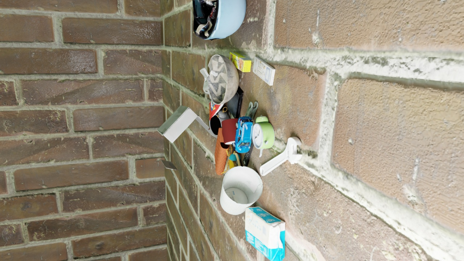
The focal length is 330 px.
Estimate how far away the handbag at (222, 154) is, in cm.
134.2
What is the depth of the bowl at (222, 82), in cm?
119.2
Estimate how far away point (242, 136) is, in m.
1.011
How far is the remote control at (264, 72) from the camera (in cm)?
102.1
